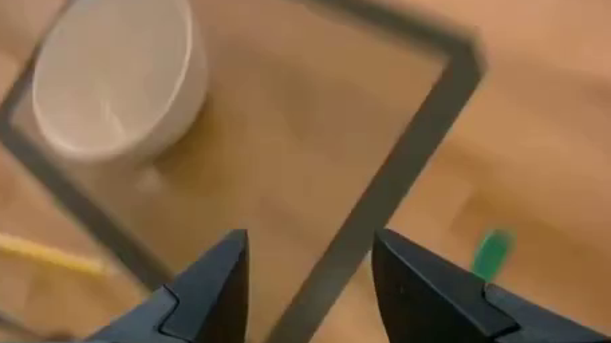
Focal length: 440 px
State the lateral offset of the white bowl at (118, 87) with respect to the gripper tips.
Left 15.1 cm.
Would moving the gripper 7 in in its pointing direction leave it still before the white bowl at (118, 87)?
Yes.
